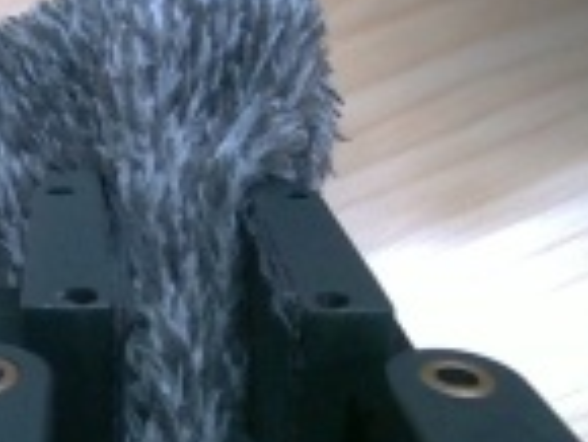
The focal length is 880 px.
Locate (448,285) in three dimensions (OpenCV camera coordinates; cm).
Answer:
(2.2, 1.0, 13.9)

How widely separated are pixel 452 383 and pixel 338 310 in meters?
0.011

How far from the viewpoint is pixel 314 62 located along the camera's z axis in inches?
4.78

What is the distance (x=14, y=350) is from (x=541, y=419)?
1.70 inches

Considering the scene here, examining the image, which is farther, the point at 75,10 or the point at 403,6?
the point at 403,6

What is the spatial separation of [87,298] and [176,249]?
0.052 ft

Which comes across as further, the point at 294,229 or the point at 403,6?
the point at 403,6

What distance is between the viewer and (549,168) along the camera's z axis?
0.511 ft

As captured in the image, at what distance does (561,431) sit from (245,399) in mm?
33

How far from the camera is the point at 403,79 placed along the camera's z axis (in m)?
0.160

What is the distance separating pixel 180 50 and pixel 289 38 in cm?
1.6

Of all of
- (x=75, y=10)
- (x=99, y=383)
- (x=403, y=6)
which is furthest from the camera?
(x=403, y=6)

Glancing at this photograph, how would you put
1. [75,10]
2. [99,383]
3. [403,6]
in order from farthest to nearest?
[403,6], [75,10], [99,383]

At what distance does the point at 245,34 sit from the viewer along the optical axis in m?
0.117

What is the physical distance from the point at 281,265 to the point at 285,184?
20mm

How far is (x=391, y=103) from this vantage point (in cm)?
15.7

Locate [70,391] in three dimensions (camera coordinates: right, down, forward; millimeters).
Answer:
(-21, 16, 81)

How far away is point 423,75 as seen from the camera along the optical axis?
162 mm

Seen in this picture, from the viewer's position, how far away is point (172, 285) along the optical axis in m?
0.094

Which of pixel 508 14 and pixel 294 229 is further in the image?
pixel 508 14

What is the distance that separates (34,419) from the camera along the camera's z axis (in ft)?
0.217

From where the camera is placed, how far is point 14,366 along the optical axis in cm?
7.2

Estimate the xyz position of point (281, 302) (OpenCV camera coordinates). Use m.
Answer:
(-0.001, 0.008, 0.084)
